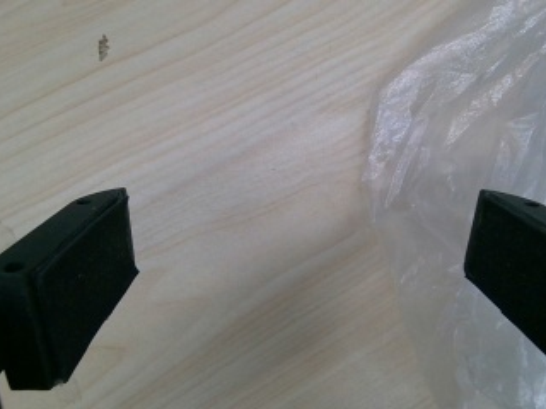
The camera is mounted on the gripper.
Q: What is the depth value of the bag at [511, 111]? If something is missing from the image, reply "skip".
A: 6.9 inches
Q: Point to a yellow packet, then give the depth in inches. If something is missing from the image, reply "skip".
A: skip
